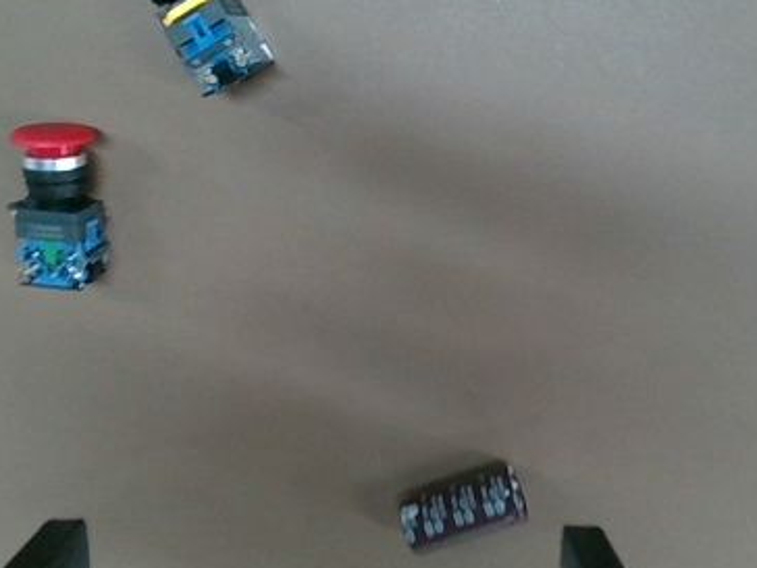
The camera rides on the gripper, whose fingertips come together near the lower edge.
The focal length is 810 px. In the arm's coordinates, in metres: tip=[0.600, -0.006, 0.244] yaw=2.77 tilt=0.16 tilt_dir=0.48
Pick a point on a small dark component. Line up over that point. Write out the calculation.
Small dark component: at (475, 500)
Spot straight below the gripper: (412, 256)
Offset right in the picture ≈ 0.033 m
Offset up in the picture ≈ -0.123 m
Picture right, in the arm's axes = (cos(yaw), sin(yaw)) = (cos(2.77), sin(2.77)) = (-0.932, 0.363)
Picture up, in the arm's axes = (-sin(yaw), cos(yaw)) = (-0.363, -0.932)
Move = offset right · picture right + offset up · picture up = 0.033 · (-0.932, 0.363) + (-0.123) · (-0.363, -0.932) = (0.014, 0.127) m
Target = tip + move = (0.600, -0.006) + (0.014, 0.127) = (0.614, 0.121) m
Length of the move = √(0.014² + 0.127²) = 0.128 m
Lined up before moving (within 0.02 m)? 0.128 ≥ 0.02, so no
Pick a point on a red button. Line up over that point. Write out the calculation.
Red button: at (50, 140)
Spot straight below the gripper: (412, 256)
Offset right in the picture ≈ -0.166 m
Offset up in the picture ≈ 0.061 m
Picture right, in the arm's axes = (cos(yaw), sin(yaw)) = (cos(2.77), sin(2.77)) = (-0.932, 0.363)
Picture up, in the arm's axes = (-sin(yaw), cos(yaw)) = (-0.363, -0.932)
Move = offset right · picture right + offset up · picture up = -0.166 · (-0.932, 0.363) + 0.061 · (-0.363, -0.932) = (0.133, -0.117) m
Target = tip + move = (0.600, -0.006) + (0.133, -0.117) = (0.733, -0.123) m
Length of the move = √(0.133² + (-0.117)²) = 0.177 m
Lined up before moving (within 0.02 m)? 0.177 ≥ 0.02, so no
